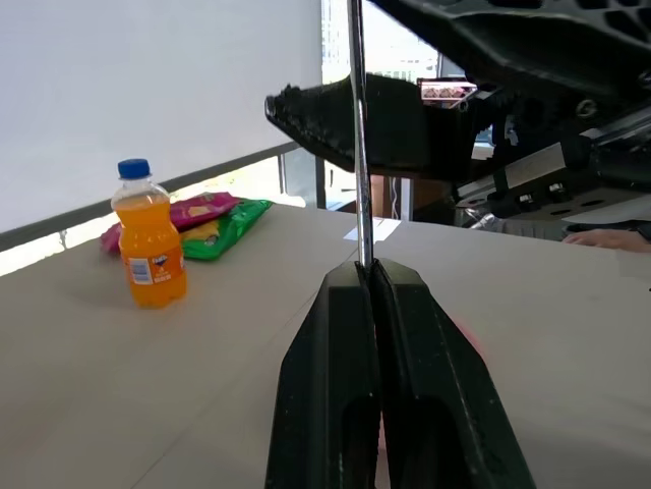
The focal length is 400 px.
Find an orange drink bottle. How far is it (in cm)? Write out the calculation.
Location: (149, 249)
Opposite edges: (135, 159), (160, 307)
Apparent size = sqrt((160 - 135)^2 + (307 - 159)^2) = 150 px
Real size: about 16.4 cm
Distance from the camera = focal length * real size / apparent size = 400 * 16.4 / 150 = 43.7 cm
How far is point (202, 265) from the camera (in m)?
0.55
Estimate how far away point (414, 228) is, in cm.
65.1
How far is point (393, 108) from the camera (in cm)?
13.7
